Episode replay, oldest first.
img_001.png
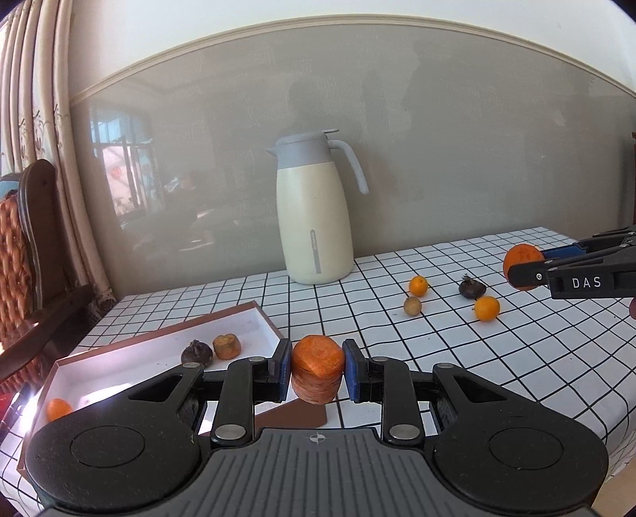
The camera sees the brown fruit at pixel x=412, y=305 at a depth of 39.8 centimetres.
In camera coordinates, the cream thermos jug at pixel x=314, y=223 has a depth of 50.9 centimetres.
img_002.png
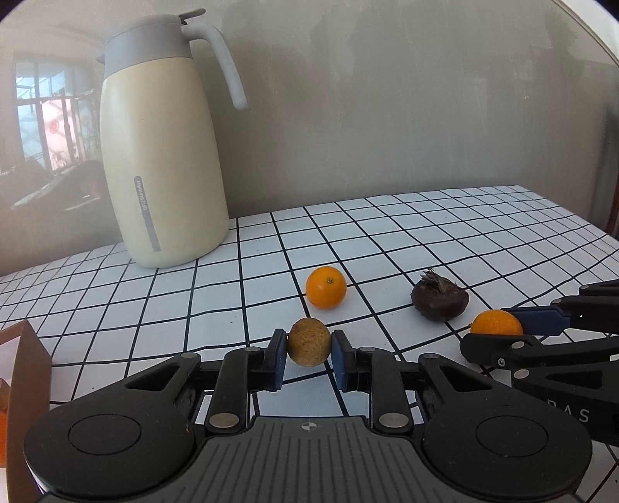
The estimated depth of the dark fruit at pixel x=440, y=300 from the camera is 18.9 centimetres.
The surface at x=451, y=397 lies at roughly 6.6 centimetres from the camera.
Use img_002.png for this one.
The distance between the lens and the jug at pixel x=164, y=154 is 23.5 centimetres.
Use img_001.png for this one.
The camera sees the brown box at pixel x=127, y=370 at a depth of 34.7 centimetres.
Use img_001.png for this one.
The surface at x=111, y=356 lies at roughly 33.5 centimetres from the camera.
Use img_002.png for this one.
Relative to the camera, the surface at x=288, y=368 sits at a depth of 17.5 centimetres.
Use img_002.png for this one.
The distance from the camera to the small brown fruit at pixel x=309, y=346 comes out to 13.9 centimetres.
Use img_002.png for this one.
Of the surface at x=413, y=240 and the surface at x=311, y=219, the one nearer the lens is the surface at x=413, y=240.
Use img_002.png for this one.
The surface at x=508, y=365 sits 11.2 centimetres from the camera.
